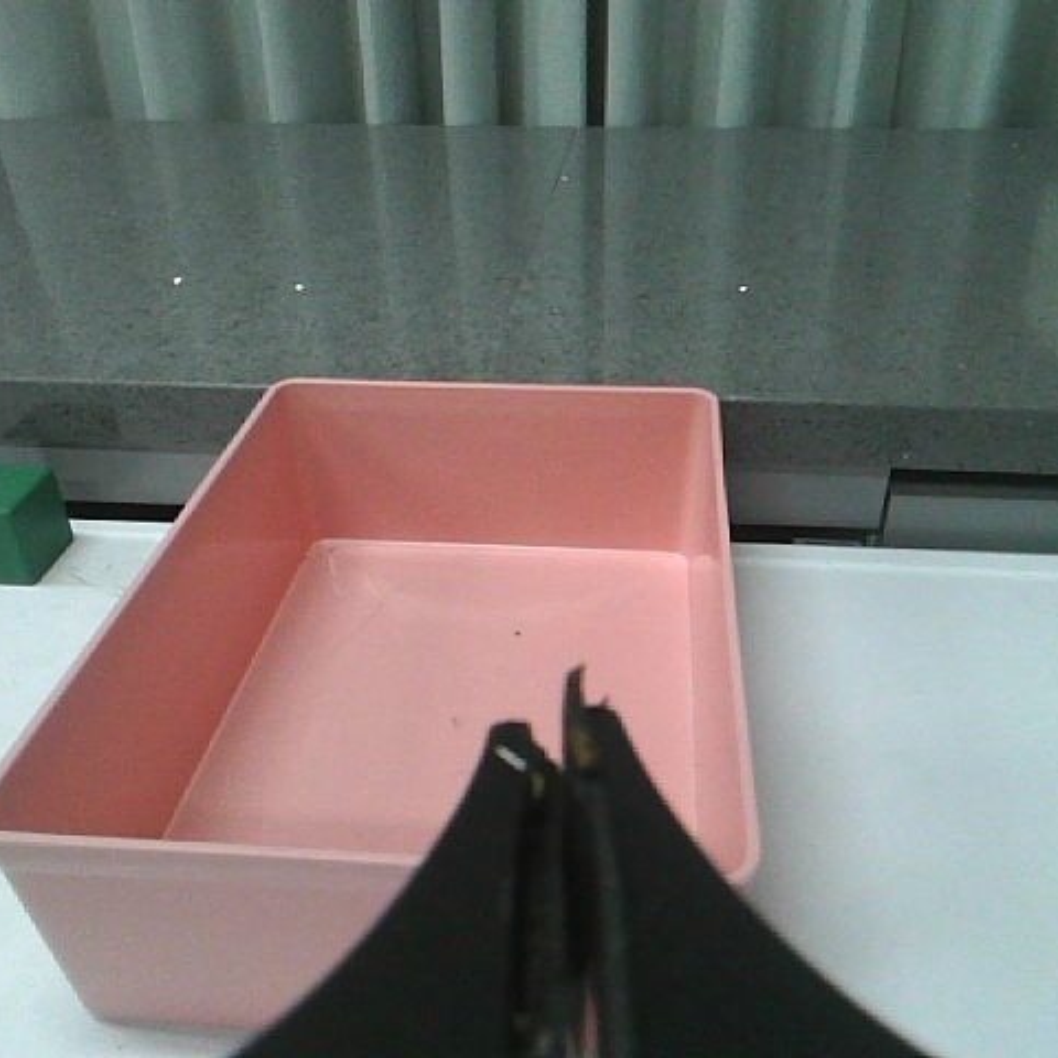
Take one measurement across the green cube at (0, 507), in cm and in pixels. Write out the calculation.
Physical size ~ 6.8 cm
Opposite edges: (0, 463), (0, 583)
Size in the image = 583 - 463 = 120 px
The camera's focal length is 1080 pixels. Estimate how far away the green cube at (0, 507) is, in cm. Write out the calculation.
Distance = focal length * physical size / size in the image = 1080 * 6.8 / 120 = 61.2 cm
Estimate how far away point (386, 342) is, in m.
0.652
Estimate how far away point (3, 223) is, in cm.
86.1
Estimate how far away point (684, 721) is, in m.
0.500
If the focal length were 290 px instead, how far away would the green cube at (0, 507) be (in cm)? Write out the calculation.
Distance = focal length * physical size / size in the image = 290 * 6.8 / 120 = 16.4 cm
